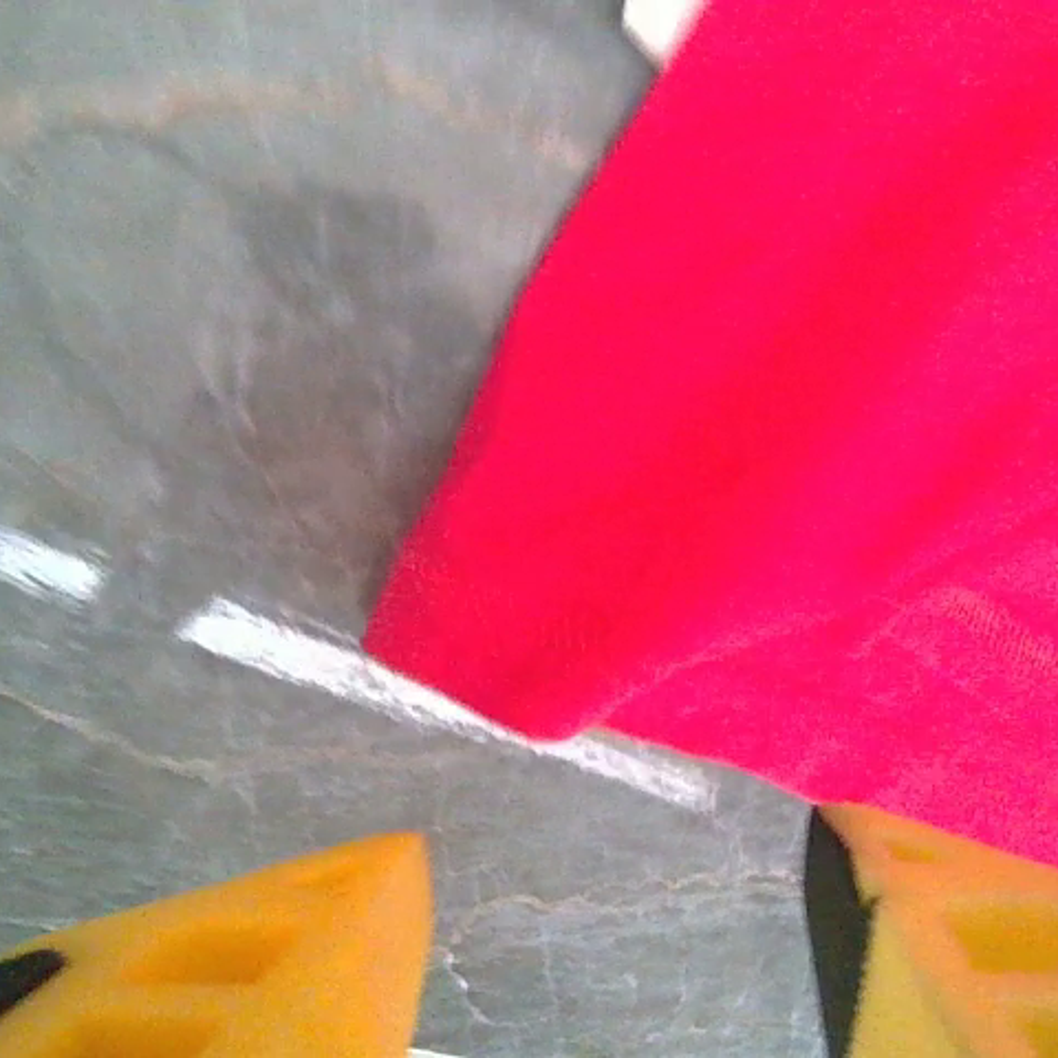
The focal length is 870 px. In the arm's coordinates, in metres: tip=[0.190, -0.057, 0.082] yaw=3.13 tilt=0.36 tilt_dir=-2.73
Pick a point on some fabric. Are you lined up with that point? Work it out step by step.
Fabric: at (882, 479)
Where the gripper would land: (488, 606)
Gap right in the image ≈ 0.080 m
Gap up in the image ≈ 0.018 m
Image right, in the arm's axes = (cos(yaw), sin(yaw)) = (cos(3.13), sin(3.13)) = (-1.000, 0.012)
Image up, in the arm's axes = (-sin(yaw), cos(yaw)) = (-0.012, -1.000)
Move = gap right * image right + gap up * image up = 0.080 * (-1.000, 0.012) + 0.018 * (-0.012, -1.000) = (-0.080, -0.017) m
Goal = tip + move = (0.190, -0.057) + (-0.080, -0.017) = (0.110, -0.074) m
Length of the move = sqrt((-0.080)^2 + (-0.017)^2) = 0.082 m
Lined up (within 0.02 m)? 0.082 >= 0.02, so no
